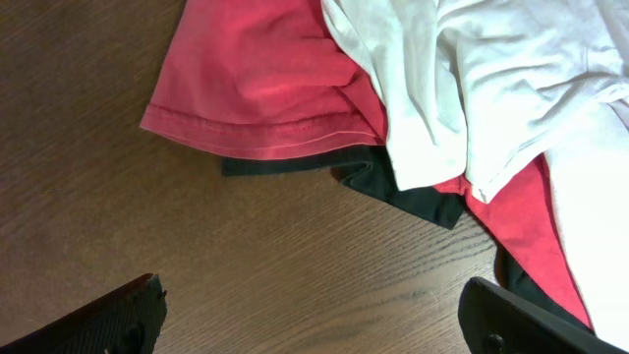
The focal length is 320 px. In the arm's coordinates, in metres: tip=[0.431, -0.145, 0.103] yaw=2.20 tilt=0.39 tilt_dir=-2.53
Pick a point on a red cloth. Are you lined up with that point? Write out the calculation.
Red cloth: at (255, 80)
Going straight down, the gripper lands at: (311, 223)
Gap right in the image ≈ -0.035 m
Gap up in the image ≈ 0.088 m
Image right, in the arm's axes = (cos(yaw), sin(yaw)) = (cos(2.20), sin(2.20)) = (-0.589, 0.808)
Image up, in the arm's axes = (-sin(yaw), cos(yaw)) = (-0.808, -0.589)
Move = gap right × image right + gap up × image up = -0.035 × (-0.589, 0.808) + 0.088 × (-0.808, -0.589) = (-0.050, -0.080) m
Target = tip + move = (0.431, -0.145) + (-0.050, -0.080) = (0.381, -0.225) m
Distance to move = √((-0.050)² + (-0.080)²) = 0.094 m
Lined up (within 0.02 m)? 0.094 ≥ 0.02, so no
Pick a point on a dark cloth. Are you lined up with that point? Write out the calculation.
Dark cloth: at (425, 204)
Going straight down, the gripper lands at: (311, 223)
Gap right in the image ≈ 0.072 m
Gap up in the image ≈ 0.013 m
Image right, in the arm's axes = (cos(yaw), sin(yaw)) = (cos(2.20), sin(2.20)) = (-0.589, 0.808)
Image up, in the arm's axes = (-sin(yaw), cos(yaw)) = (-0.808, -0.589)
Move = gap right × image right + gap up × image up = 0.072 × (-0.589, 0.808) + 0.013 × (-0.808, -0.589) = (-0.053, 0.051) m
Target = tip + move = (0.431, -0.145) + (-0.053, 0.051) = (0.378, -0.094) m
Distance to move = √((-0.053)² + 0.051²) = 0.074 m
Lined up (within 0.02 m)? 0.074 ≥ 0.02, so no
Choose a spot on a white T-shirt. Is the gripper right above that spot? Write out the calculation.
White T-shirt: at (472, 68)
Going straight down, the gripper lands at: (311, 223)
Gap right in the image ≈ 0.086 m
Gap up in the image ≈ 0.091 m
Image right, in the arm's axes = (cos(yaw), sin(yaw)) = (cos(2.20), sin(2.20)) = (-0.589, 0.808)
Image up, in the arm's axes = (-sin(yaw), cos(yaw)) = (-0.808, -0.589)
Move = gap right × image right + gap up × image up = 0.086 × (-0.589, 0.808) + 0.091 × (-0.808, -0.589) = (-0.124, 0.016) m
Target = tip + move = (0.431, -0.145) + (-0.124, 0.016) = (0.307, -0.129) m
Distance to move = √((-0.124)² + 0.016²) = 0.125 m
Lined up (within 0.02 m)? 0.125 ≥ 0.02, so no
